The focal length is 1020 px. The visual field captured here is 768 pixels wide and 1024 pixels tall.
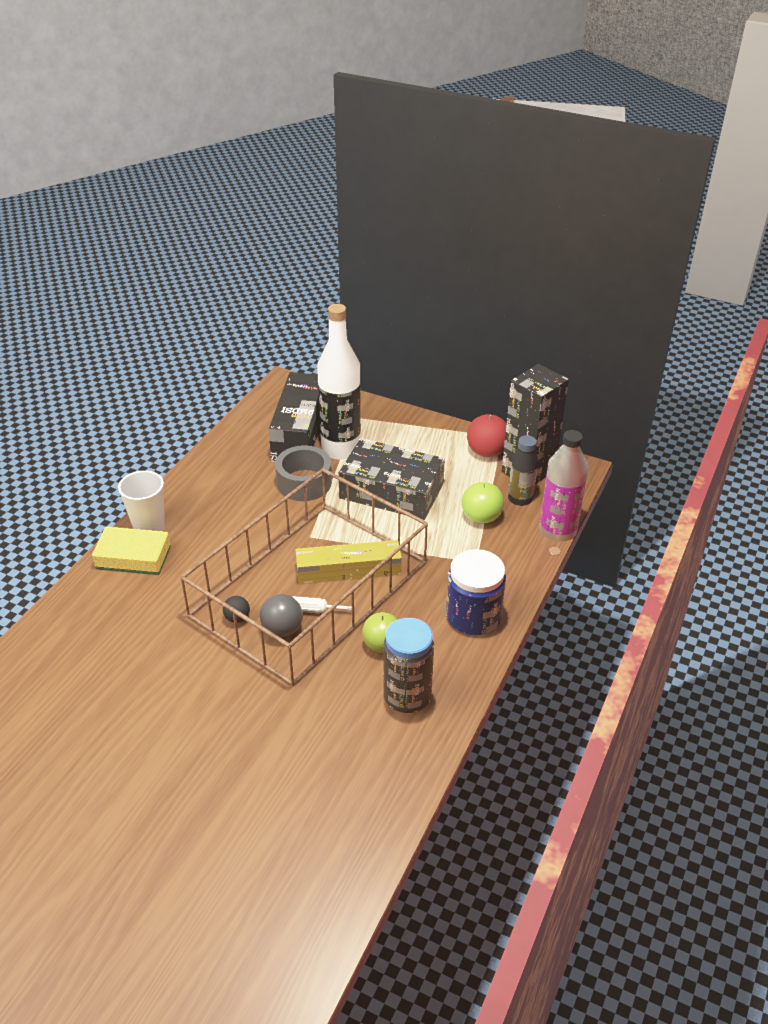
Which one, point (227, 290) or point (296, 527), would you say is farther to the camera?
point (227, 290)

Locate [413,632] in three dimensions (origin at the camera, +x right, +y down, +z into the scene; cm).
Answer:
(4.1, 16.7, 141.8)

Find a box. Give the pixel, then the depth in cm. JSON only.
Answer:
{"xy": [535, 415], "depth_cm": 175.4}

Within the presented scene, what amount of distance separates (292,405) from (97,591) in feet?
1.673

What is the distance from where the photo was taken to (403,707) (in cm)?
146.8

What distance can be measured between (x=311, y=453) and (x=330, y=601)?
33.6 cm

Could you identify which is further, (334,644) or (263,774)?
(334,644)

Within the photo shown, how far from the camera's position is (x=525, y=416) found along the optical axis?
177.3cm

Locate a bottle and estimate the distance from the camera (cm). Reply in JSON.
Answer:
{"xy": [523, 472], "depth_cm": 177.2}

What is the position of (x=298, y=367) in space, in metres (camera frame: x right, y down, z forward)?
(-0.273, -0.462, 3.261)

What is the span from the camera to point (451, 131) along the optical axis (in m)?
1.995

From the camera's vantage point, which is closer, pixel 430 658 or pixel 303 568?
pixel 430 658

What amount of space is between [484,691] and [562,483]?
0.378m

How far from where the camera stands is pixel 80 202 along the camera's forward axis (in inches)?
163.15

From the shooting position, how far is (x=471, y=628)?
157.8 cm

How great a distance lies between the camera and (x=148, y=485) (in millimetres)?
1751

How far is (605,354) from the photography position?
2.146 metres

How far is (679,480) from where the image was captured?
2849mm

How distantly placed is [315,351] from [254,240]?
81.8 cm
